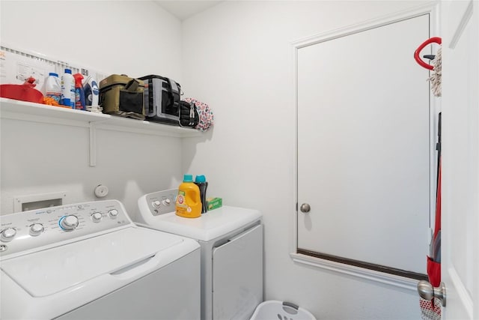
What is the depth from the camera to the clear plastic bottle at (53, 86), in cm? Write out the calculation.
Edge pixels: (55, 72), (54, 100)
Actual span across the line of sight ~ 15.2 cm
Span in the image = sqrt((55 - 54)**2 + (100 - 72)**2) = 28 px
Focal length ~ 220 px
Distance from the camera = focal length * actual span / span in the image = 220 * 15.2 / 28 = 119.4 cm
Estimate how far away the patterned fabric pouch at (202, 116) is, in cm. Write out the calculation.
Edge pixels: (191, 98), (204, 130)
Actual span across the line of sight ~ 31.8 cm
Span in the image = sqrt((204 - 191)**2 + (130 - 98)**2) = 35 px
Distance from the camera = focal length * actual span / span in the image = 220 * 31.8 / 35 = 199.9 cm
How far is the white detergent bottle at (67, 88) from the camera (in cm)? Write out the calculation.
Edge pixels: (68, 68), (68, 106)
Actual span across the line of sight ~ 21.2 cm
Span in the image = 106 - 68 = 38 px
Distance from the camera = focal length * actual span / span in the image = 220 * 21.2 / 38 = 122.7 cm
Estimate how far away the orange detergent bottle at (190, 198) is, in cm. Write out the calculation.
Edge pixels: (188, 174), (188, 218)
Actual span across the line of sight ~ 30.7 cm
Span in the image = 218 - 174 = 44 px
Distance from the camera = focal length * actual span / span in the image = 220 * 30.7 / 44 = 153.5 cm
